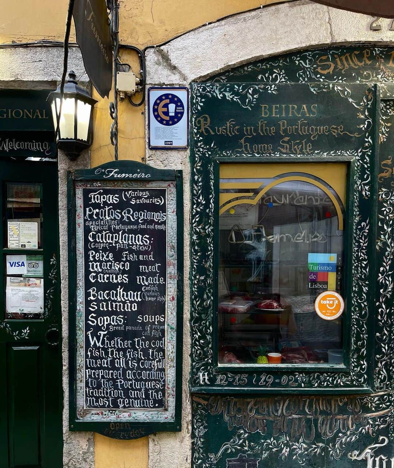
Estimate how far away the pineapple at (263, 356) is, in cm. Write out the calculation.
Endpoints: (260, 345), (260, 364)
Real size ≈ 17.2 cm
Size in pixels = 364 − 345 = 19 px
Focal length ≈ 330 px
Distance = focal length × real size / size in pixels = 330 × 17.2 / 19 = 298.7 cm
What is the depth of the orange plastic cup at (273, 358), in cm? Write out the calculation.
Endpoints: (267, 357), (282, 357)
Real size ≈ 13.6 cm
Size in pixels = 282 − 267 = 15 px
Distance = focal length × real size / size in pixels = 330 × 13.6 / 15 = 299.2 cm
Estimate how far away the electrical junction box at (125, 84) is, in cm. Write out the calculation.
Endpoints: (127, 72), (128, 94)
Real size ≈ 19.3 cm
Size in pixels = √((128 − 127)² + (94 − 72)²) = 22 px
Distance = focal length × real size / size in pixels = 330 × 19.3 / 22 = 289.5 cm
